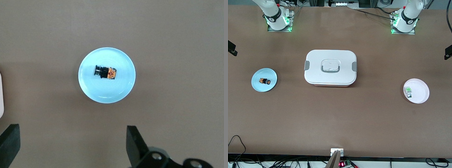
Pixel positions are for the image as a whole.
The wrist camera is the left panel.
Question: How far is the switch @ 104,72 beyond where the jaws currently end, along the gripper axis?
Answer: 41.3 cm.

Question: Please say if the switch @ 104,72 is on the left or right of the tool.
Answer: Right.

